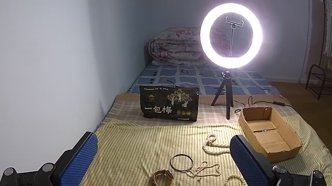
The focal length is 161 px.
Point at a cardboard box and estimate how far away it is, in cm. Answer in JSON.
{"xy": [283, 133], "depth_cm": 47.4}
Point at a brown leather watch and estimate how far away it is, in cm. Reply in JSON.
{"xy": [161, 179], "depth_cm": 40.1}
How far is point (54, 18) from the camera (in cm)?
35.2
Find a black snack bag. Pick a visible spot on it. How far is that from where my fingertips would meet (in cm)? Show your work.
Where the fingertips would meet: pixel (161, 130), depth ≈ 13.1 cm
Black snack bag: pixel (170, 107), depth ≈ 65.0 cm
Forward = object depth − fingertip depth = 65.0 − 13.1 = 51.9 cm
Right of the fingertips ≈ 3.2 cm
Down from the fingertips ≈ 3.8 cm
Total distance = √(forward² + right² + down²) = √(51.9² + 3.2² + 3.8²) = 52.1 cm
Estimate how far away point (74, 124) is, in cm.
47.9
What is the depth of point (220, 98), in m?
0.825
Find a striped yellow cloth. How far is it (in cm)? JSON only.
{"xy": [120, 159], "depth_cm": 46.7}
